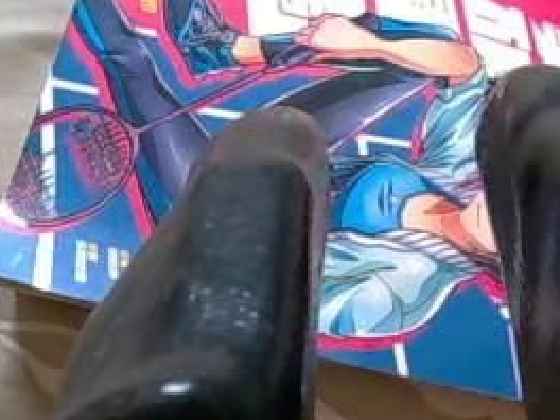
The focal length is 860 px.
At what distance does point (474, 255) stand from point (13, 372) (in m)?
0.163

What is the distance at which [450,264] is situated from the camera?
0.879 ft

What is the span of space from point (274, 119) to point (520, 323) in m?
0.032

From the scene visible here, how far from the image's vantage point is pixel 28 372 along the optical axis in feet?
0.992

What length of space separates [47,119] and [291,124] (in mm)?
235

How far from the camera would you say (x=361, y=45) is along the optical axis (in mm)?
299

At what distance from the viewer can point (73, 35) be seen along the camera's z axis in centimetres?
31.5

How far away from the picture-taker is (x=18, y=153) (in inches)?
12.59

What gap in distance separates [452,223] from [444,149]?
0.026 m

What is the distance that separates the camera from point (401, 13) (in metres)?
0.300

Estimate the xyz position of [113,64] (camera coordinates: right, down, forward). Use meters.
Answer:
(-0.058, -0.050, 0.310)

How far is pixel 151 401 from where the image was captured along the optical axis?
70mm

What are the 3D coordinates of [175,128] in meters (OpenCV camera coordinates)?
(-0.036, -0.027, 0.298)

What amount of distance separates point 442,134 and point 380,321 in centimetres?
6.7

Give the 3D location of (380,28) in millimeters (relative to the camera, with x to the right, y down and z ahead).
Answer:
(35, -63, 300)

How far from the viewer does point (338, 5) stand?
1.005ft

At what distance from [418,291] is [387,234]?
22mm

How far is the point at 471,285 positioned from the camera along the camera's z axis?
0.866 ft
